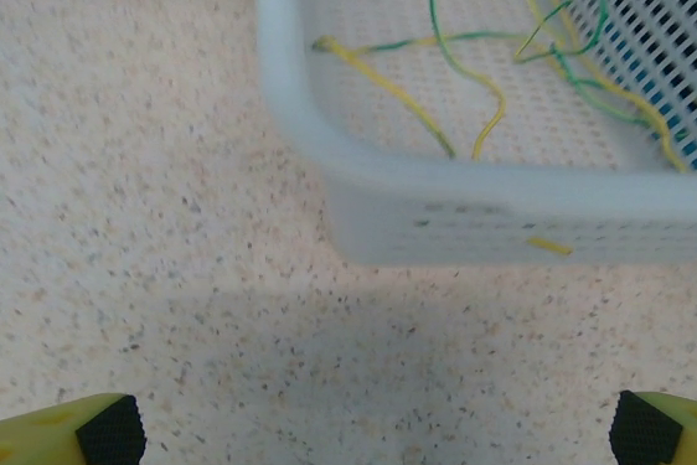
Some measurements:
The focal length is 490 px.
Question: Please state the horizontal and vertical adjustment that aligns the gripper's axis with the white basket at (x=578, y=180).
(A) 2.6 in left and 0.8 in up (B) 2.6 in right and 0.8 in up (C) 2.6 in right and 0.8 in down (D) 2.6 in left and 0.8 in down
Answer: (B)

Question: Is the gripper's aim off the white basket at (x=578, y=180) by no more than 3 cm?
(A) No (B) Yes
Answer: (A)

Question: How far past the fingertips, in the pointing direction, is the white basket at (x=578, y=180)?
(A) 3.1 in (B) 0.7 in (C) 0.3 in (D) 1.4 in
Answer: (A)

